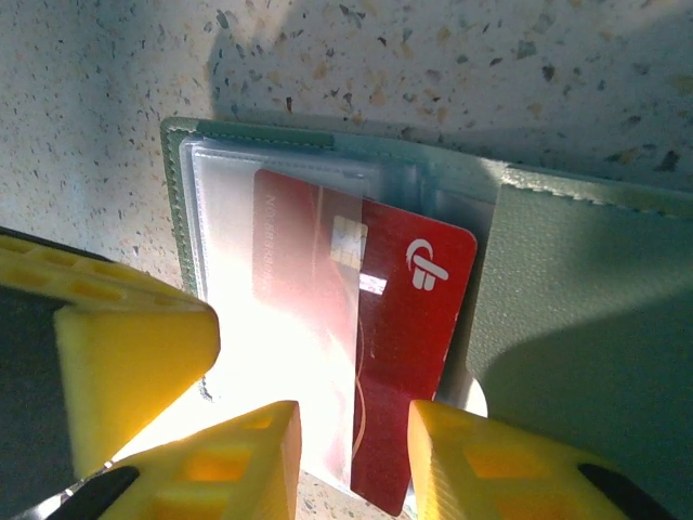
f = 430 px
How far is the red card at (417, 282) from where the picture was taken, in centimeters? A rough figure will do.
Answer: It's about 8 centimeters away.
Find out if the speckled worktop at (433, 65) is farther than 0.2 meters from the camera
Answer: no
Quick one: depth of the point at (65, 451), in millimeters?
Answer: I'd estimate 79 millimeters.
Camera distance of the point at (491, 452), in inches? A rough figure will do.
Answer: That's 3 inches.
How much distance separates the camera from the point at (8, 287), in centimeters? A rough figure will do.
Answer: That's 7 centimeters.
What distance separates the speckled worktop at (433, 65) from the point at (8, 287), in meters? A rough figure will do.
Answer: About 0.09 meters, straight-line.
